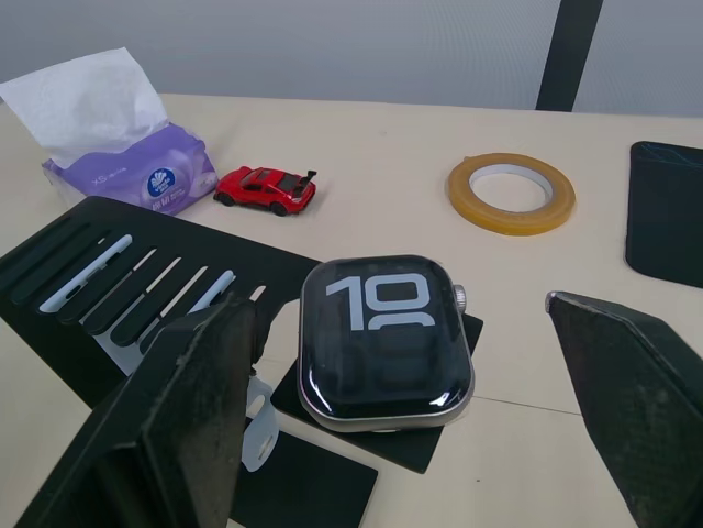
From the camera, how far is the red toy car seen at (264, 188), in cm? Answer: approx. 39.6 centimetres
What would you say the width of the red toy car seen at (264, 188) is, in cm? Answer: approx. 3.8 centimetres
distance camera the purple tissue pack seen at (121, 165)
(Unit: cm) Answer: approx. 35.8 centimetres
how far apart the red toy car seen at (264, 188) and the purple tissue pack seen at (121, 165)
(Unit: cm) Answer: approx. 12.0 centimetres
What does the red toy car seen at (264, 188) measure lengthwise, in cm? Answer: approx. 9.5 centimetres
